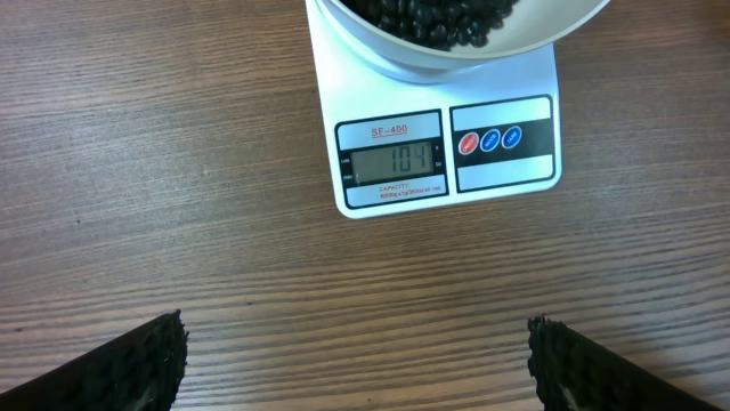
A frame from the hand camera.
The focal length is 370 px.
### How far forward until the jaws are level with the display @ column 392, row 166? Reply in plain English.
About 15.4 cm.

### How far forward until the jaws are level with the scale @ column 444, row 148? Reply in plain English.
About 15.9 cm.

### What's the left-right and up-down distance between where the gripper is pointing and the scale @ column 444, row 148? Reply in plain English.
Shift 5.1 cm to the right and 0.1 cm up.

